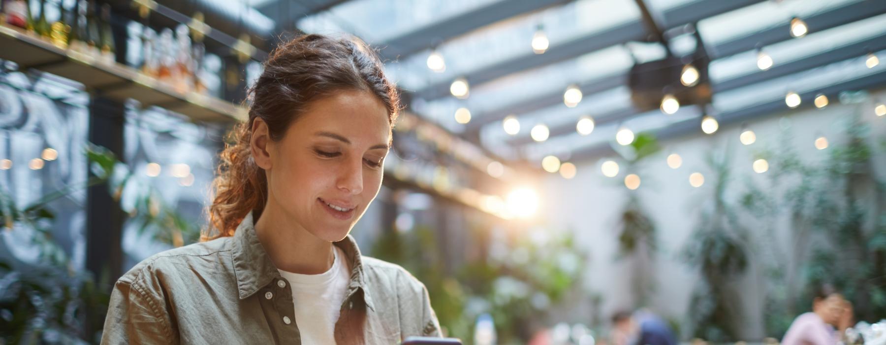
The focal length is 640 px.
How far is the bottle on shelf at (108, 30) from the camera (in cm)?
342.0
